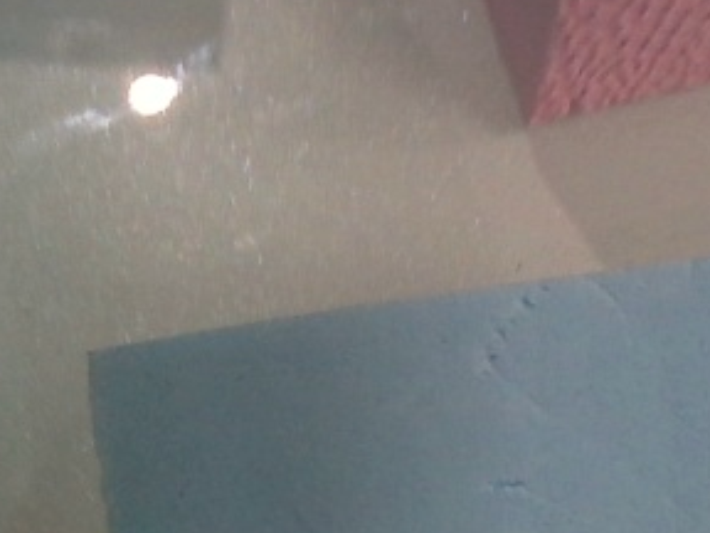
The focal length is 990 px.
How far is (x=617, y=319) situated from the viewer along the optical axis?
69 millimetres

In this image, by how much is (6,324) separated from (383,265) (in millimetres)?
58

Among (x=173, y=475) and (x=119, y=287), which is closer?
(x=173, y=475)

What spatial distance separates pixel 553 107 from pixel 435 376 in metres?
0.09

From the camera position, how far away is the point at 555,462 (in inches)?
2.58

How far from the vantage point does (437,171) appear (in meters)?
0.16

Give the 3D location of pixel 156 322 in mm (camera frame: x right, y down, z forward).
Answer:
(-30, 9, 151)

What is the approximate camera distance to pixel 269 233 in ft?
0.51

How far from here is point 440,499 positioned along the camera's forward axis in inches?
2.56

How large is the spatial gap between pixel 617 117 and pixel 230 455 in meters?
0.11

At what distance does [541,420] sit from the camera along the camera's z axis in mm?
66

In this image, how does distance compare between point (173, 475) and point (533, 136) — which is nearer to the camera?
point (173, 475)

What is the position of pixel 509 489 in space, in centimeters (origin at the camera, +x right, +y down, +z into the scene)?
(1.0, 1.5, 6.5)

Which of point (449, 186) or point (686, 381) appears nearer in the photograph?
point (686, 381)

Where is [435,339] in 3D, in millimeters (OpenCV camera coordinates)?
(6, 5, 69)

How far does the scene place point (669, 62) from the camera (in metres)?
0.14

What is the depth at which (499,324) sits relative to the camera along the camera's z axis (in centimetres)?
6.9

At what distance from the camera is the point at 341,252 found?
0.15 metres

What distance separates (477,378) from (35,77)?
4.70 inches
